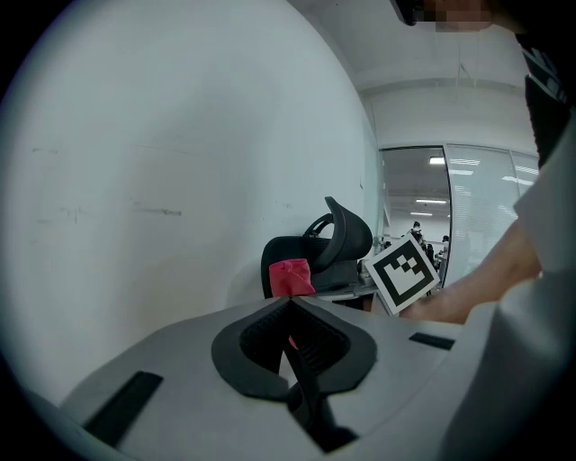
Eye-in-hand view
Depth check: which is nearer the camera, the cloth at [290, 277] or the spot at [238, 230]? cloth at [290, 277]
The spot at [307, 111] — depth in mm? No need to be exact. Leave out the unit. 419
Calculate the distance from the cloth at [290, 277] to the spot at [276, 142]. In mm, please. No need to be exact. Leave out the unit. 339
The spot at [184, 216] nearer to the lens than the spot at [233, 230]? yes
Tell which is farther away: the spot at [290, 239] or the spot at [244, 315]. spot at [290, 239]
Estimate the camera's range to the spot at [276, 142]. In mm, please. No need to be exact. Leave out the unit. 331
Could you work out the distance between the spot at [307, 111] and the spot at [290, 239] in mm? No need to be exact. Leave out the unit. 499
